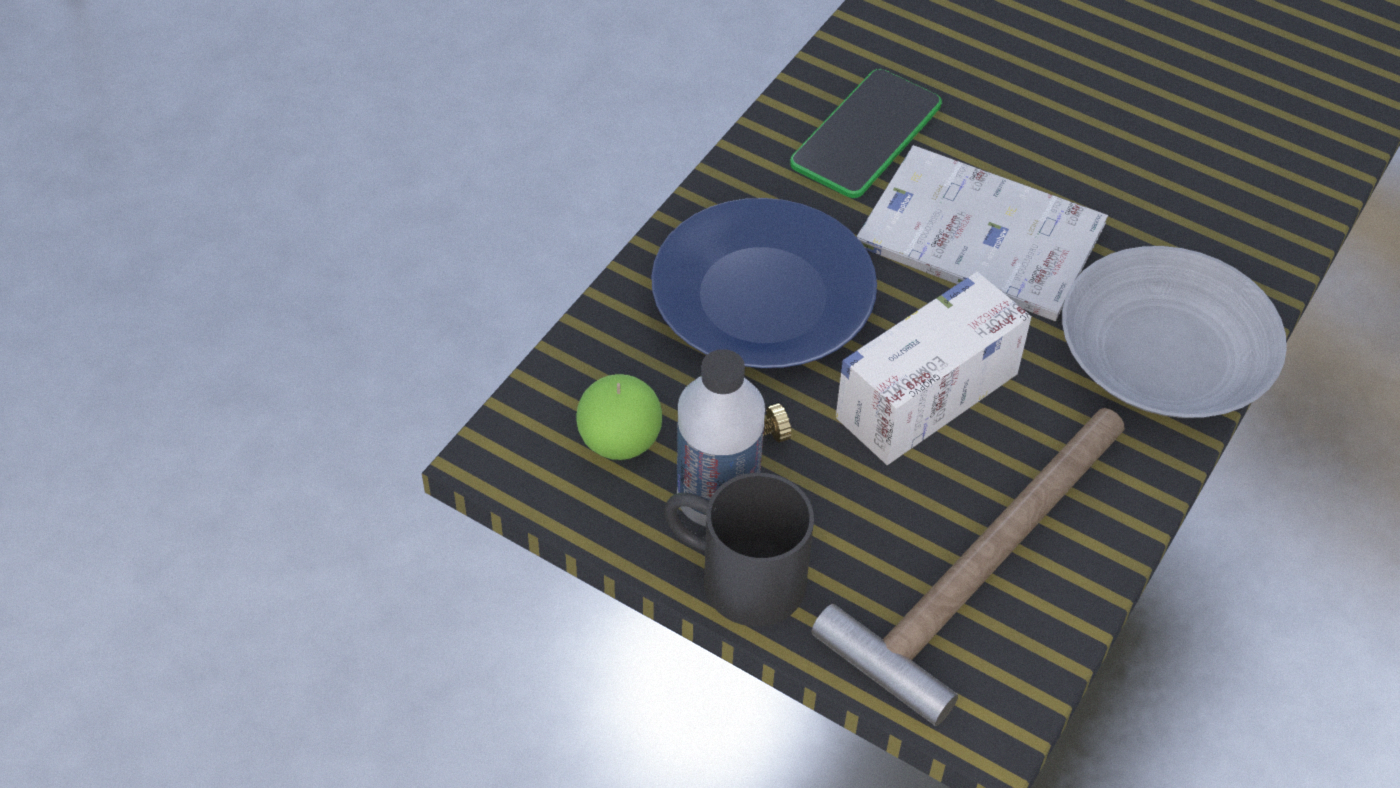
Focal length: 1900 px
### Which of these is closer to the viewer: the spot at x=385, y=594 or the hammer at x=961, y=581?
hammer at x=961, y=581

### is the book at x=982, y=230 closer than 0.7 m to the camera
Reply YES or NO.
NO

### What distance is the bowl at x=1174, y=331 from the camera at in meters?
1.54

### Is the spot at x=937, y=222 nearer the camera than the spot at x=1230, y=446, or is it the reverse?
spot at x=937, y=222

